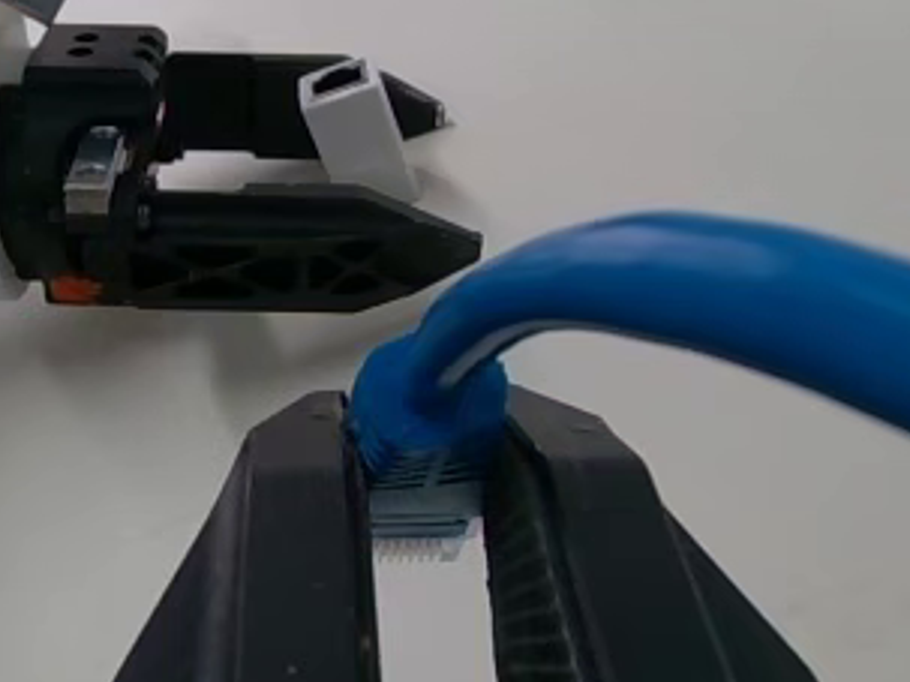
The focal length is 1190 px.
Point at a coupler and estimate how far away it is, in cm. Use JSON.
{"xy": [367, 115], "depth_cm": 27.4}
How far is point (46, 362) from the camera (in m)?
0.30
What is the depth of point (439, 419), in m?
0.08
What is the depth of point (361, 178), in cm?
28.4
